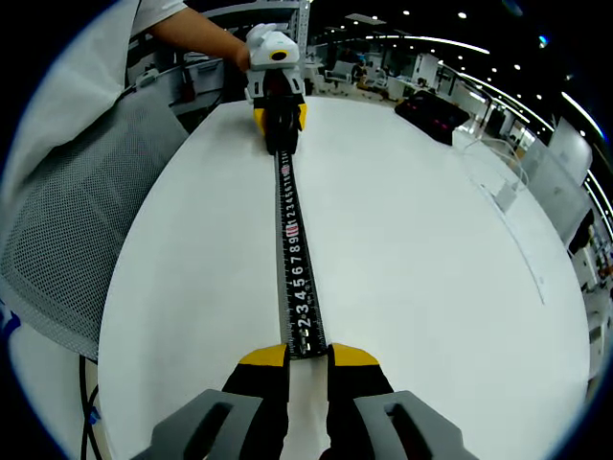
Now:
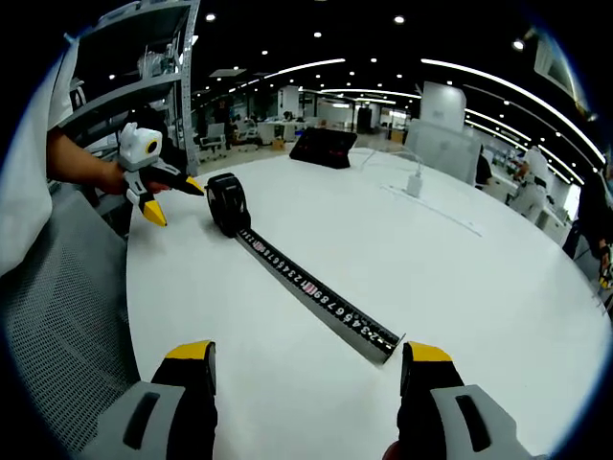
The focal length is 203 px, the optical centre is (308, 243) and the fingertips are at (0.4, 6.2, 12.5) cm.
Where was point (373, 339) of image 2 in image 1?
[300, 325]
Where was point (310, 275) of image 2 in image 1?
[303, 218]
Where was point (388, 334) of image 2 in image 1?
[320, 333]
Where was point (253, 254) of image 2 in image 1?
[276, 176]
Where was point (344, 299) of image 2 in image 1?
[310, 261]
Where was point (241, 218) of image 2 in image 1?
[287, 137]
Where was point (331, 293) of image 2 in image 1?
[305, 246]
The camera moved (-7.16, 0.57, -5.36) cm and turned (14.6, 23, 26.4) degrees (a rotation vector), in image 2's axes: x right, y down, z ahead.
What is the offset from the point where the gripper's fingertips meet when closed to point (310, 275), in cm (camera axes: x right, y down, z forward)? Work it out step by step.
Same point in image 1: (303, 218)
Lens distortion: small
Without the rotation = (303, 218) rotated by (-14.6, -23, -26.4) degrees = (219, 295)
Shift in x = 219 − 310 = -91 px
Pixels from centre = 219 − 308 = -89 px
Depth = (focal length × move right − pixels from centre × move ahead) / shift = (203 × (-7.16) − (-89) × (-5.36)) / (-91) = (-1453.48 − 477.04) / (-91) = -1930.52 / (-91) = 21.2 cm
Right of the camera = (x − centre x) × depth / focal length = (310 − 308) × 21.2 / 203 = 0.2 cm
Down from the camera = (y − centre y) × depth / focal length = (275 − 243) × 21.2 / 203 = 3.3 cm
From the fingertips = (right, down, depth) − fingertips = (0.2, 3.3, 21.2) − (0.4, 6.2, 12.5) = (-0.2, -2.9, 8.7) cm
Would closing now pinch that exact spot? no
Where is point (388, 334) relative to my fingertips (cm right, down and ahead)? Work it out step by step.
Same point in image 1: (320, 333)
Lens distortion: too large to triangulate
Estimated depth ≈ 15.1 cm
Right of the camera ≈ 6.8 cm
Down from the camera ≈ 7.7 cm
From the fingertips = (right, down, depth) − fingertips = (6.8, 7.7, 15.1) − (0.4, 6.2, 12.5) = (6.4, 1.5, 2.6) cm
Would closing now pinch that exact spot? no
